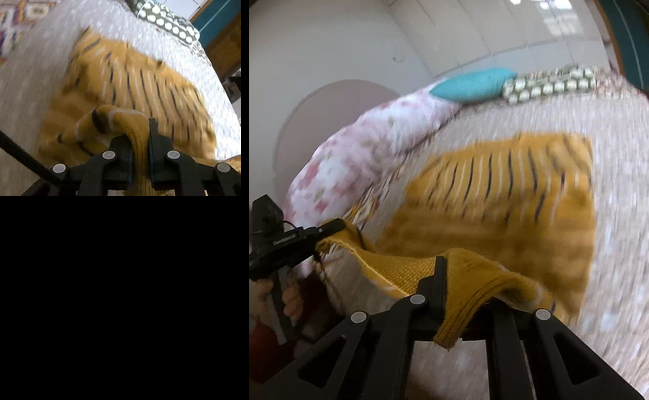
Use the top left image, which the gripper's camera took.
Determine the distance from the grey-white textured cover @ (38, 68) to point (230, 3). Round it. Spell it out.
three hundred sixty-four centimetres

Let me know how far beyond the grey-white textured cover @ (38, 68) the dotted pillow @ (166, 21) sits along the viewing direction. Round it. Spell it out.
forty-seven centimetres

Does point (98, 175) or point (139, 80) sit farther from the camera?
point (139, 80)

which is nearer, point (230, 3) or point (18, 75)
point (18, 75)

Which would the camera see as farther away: point (232, 48) or point (87, 97)?
point (232, 48)

Tell me how far into the scene point (156, 181) sits, measured from the camera. Round it. Spell it out.
seven centimetres

